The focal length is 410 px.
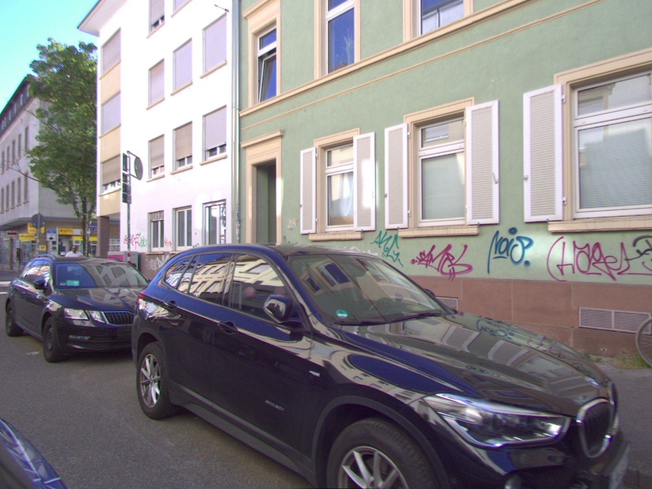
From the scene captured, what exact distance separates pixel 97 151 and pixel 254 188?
41.2 feet

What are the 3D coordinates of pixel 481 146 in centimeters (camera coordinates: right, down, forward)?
(246, -150, 632)

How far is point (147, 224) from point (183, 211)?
1958 millimetres

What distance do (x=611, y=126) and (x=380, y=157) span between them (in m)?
3.67

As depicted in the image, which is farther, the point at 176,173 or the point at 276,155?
the point at 176,173

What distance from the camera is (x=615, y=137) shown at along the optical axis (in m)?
5.30

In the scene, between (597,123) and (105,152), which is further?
(105,152)

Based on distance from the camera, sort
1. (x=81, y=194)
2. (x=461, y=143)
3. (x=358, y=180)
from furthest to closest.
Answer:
(x=81, y=194)
(x=358, y=180)
(x=461, y=143)

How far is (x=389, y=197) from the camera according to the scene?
753cm

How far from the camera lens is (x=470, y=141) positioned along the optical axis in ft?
21.2

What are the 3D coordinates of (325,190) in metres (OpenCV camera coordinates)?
(0.00, -1.18, 9.06)

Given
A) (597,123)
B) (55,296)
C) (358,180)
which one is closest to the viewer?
(597,123)

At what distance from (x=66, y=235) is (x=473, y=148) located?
99.4ft

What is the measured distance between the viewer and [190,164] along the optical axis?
13060mm

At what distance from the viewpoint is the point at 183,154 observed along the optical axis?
44.6ft

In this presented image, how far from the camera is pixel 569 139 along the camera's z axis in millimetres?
5497

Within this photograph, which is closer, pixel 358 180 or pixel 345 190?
pixel 358 180

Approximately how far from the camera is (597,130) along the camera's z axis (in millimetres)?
5485

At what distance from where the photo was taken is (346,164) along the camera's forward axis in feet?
28.3

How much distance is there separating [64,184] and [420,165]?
1024 inches

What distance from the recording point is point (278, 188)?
11693mm

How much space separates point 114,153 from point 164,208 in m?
5.63

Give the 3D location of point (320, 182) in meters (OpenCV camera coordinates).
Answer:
(-0.12, -1.32, 8.94)
